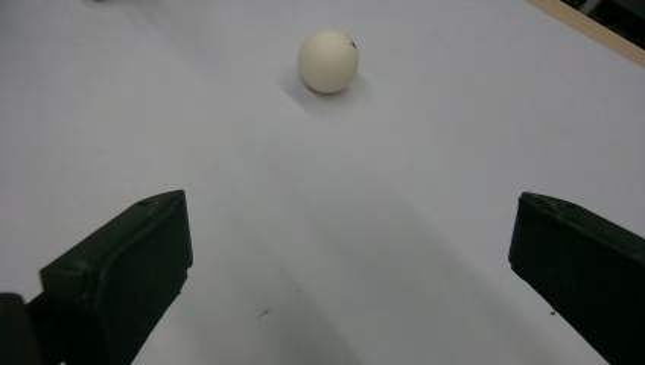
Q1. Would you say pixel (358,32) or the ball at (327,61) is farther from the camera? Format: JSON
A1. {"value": "pixel (358,32)"}

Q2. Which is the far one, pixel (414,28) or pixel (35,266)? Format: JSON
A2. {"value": "pixel (414,28)"}

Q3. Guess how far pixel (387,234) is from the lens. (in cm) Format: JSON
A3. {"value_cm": 17.9}

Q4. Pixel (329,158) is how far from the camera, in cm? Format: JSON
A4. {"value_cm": 19.9}

